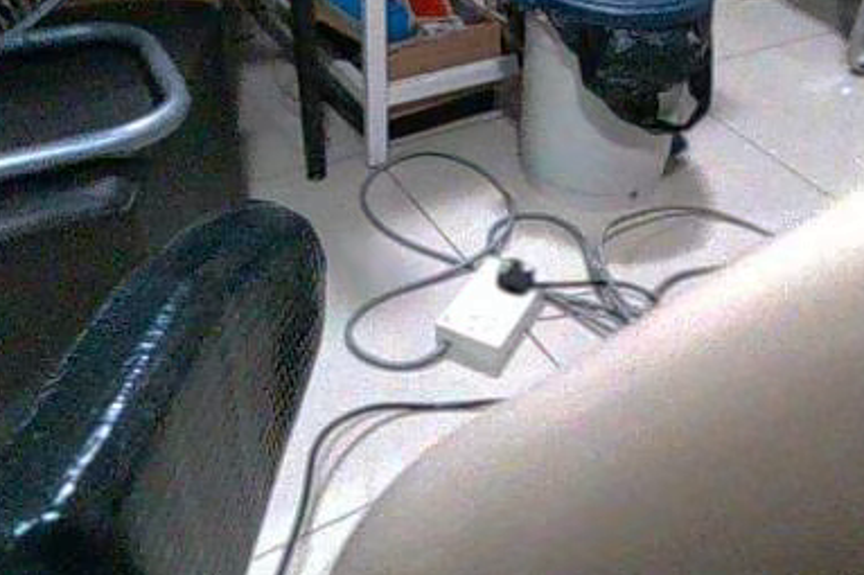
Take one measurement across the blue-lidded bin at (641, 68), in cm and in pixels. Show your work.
Real size ≈ 23.6 cm
Edge pixels: (524, 76), (709, 65)
Apparent size = √((709 − 524)² + (76 − 65)²) = 185 px
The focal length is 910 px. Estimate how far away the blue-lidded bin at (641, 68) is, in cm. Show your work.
Distance from the camera = focal length × real size ÷ apparent size = 910 × 23.6 ÷ 185 = 116.1 cm
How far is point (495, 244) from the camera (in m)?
1.132
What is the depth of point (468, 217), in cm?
116.8
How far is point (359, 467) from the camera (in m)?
0.852
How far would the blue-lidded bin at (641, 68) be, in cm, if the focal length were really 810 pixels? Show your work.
Distance from the camera = focal length × real size ÷ apparent size = 810 × 23.6 ÷ 185 = 103.3 cm
